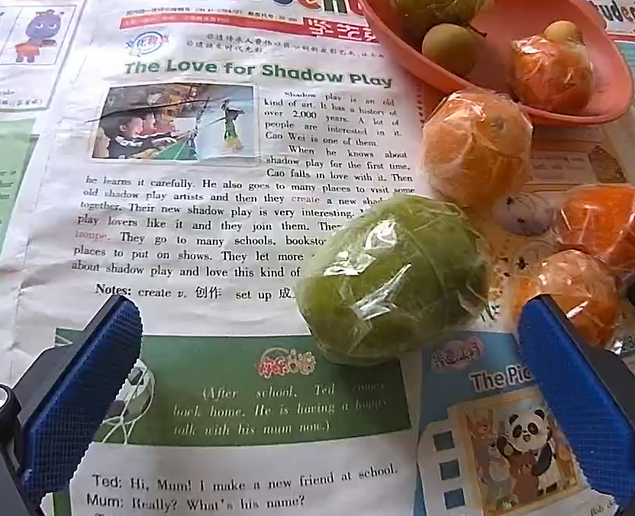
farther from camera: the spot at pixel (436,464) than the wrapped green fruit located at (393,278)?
yep
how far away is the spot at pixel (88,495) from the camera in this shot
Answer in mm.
about 108 mm
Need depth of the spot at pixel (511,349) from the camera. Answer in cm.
about 15.0 cm
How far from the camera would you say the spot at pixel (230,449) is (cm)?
about 12.2 cm
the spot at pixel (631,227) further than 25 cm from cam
nope
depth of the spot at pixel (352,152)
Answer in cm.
about 17.3 cm
